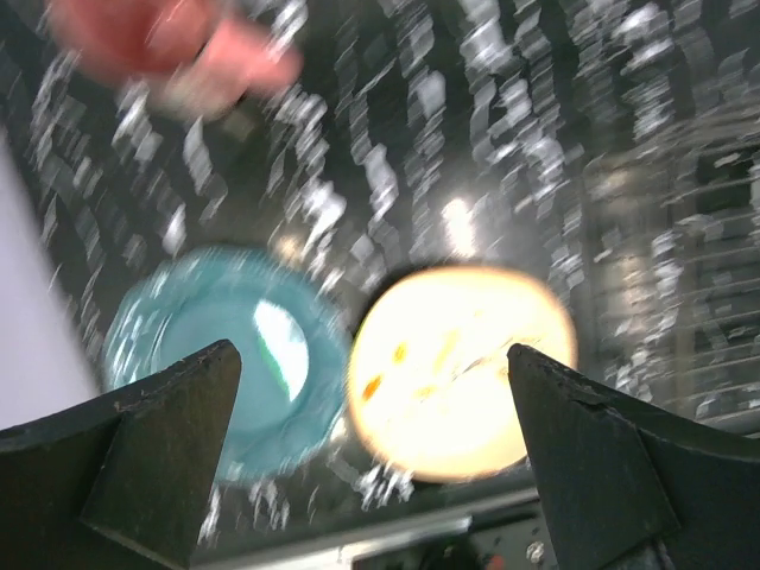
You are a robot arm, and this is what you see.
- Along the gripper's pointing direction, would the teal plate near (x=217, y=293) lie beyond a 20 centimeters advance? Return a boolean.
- false
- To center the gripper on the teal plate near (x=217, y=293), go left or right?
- My answer: left.
